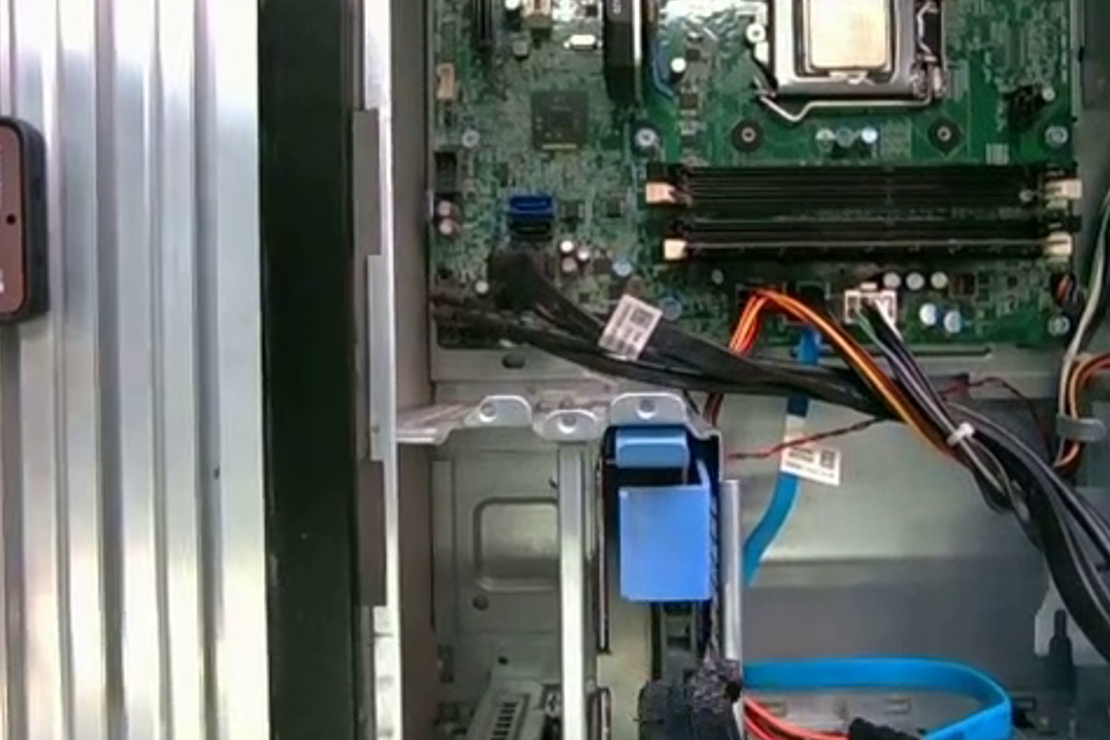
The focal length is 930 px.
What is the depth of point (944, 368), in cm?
36.1
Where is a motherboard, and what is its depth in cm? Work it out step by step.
Location: (752, 26)
Edges: (432, 69), (1071, 69)
Size in pixels = 1071 − 432 = 639 px
True size ≈ 24.3 cm
Distance from the camera = focal length × true size ÷ size in pixels = 930 × 24.3 ÷ 639 = 35.4 cm
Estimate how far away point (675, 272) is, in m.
0.35
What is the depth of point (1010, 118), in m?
0.35
